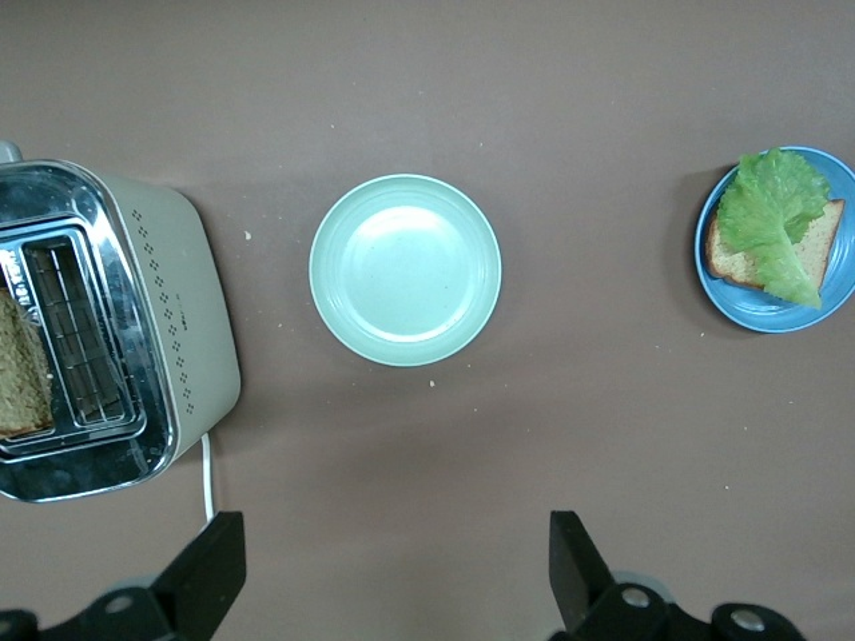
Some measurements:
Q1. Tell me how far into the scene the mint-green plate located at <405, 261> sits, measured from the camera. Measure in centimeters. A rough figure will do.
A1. 55 centimeters

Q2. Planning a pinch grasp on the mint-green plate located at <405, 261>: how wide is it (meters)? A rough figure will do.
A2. 0.20 meters

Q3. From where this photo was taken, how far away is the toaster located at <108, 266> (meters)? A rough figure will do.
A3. 0.37 meters

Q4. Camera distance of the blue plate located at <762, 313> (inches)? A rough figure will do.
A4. 23 inches

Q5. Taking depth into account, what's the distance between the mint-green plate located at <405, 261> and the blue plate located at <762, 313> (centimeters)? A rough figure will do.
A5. 40 centimeters

